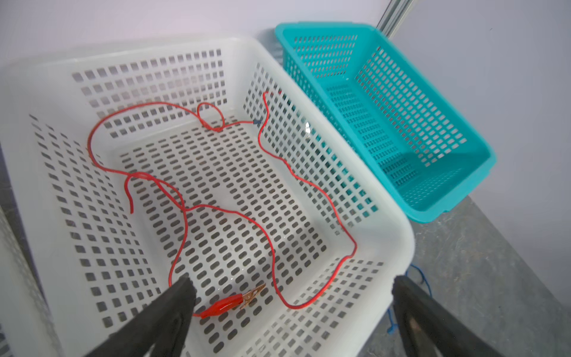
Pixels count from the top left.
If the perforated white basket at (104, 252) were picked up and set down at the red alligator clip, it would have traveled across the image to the right.
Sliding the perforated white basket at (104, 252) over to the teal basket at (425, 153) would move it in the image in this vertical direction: up.
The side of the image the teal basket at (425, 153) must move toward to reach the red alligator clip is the left.
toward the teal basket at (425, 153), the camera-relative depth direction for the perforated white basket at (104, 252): farther
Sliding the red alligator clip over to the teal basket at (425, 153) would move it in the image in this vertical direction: up.
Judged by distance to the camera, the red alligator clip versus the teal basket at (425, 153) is closer.
